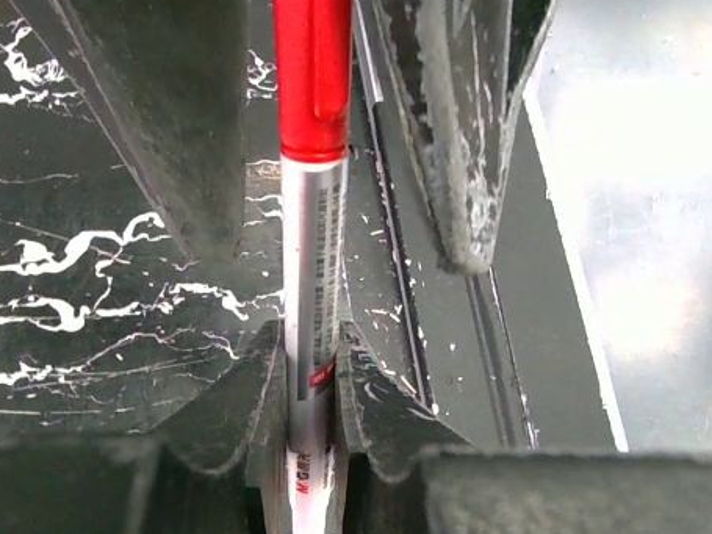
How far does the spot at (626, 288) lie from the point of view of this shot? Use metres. About 0.453 metres.
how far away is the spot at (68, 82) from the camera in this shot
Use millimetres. About 412 millimetres.
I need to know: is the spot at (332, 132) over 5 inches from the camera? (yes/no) No.
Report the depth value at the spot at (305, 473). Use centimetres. About 13.8 centimetres.
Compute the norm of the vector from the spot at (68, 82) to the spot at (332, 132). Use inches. About 15.5 inches.
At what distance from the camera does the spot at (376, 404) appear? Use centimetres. About 9.7 centimetres.
